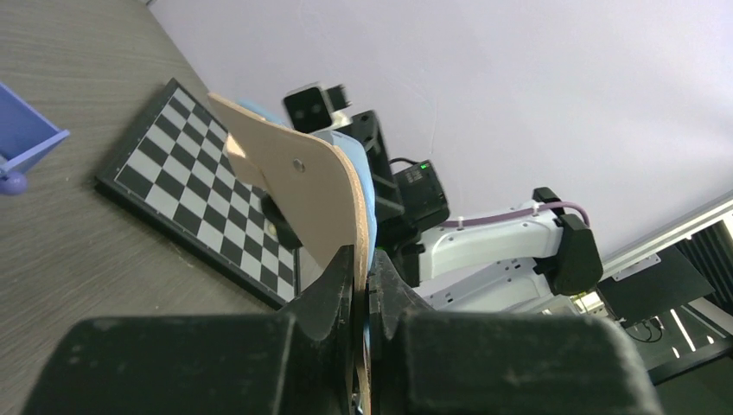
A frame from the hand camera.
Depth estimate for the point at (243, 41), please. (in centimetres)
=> 75.6 centimetres.
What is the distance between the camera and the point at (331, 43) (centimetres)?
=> 74.8 centimetres.
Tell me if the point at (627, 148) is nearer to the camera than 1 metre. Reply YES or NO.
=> YES
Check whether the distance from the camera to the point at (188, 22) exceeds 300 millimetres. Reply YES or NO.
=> YES
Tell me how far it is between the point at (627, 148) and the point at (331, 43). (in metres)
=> 0.647 metres or so.
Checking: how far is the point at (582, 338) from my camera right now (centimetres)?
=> It's 3.2 centimetres away.
